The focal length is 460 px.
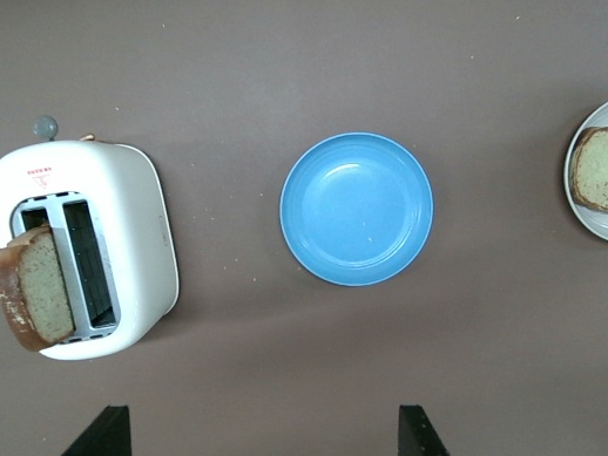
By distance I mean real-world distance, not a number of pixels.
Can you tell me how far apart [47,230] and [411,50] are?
481 mm

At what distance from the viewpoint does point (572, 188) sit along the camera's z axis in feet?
1.987

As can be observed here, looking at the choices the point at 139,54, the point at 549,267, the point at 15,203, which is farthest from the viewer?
the point at 549,267

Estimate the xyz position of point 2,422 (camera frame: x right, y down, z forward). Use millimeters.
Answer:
(-431, 279, 627)

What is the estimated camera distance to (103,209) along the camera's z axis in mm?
443

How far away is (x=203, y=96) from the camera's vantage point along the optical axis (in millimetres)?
591

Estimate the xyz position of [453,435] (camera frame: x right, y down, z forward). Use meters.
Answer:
(0.219, 0.305, 0.657)

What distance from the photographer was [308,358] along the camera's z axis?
63.6 centimetres

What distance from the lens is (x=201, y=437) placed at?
64.2 centimetres

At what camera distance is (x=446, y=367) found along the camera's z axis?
0.646 meters

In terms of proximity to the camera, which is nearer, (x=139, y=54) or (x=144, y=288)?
(x=144, y=288)

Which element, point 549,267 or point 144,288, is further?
point 549,267

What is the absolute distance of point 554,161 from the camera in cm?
62.1

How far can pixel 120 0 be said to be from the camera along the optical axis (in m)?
0.574

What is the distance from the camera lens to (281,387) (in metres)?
0.639

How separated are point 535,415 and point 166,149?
647 mm

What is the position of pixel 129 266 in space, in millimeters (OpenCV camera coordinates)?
(-176, 39, 452)

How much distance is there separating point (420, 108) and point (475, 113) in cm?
7.4

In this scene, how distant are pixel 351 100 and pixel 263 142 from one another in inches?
5.02

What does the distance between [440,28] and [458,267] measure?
31.7 cm

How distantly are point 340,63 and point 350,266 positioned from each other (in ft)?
0.872

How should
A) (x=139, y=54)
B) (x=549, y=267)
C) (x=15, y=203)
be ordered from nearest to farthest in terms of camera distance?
(x=15, y=203) → (x=139, y=54) → (x=549, y=267)

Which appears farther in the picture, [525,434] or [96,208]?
[525,434]
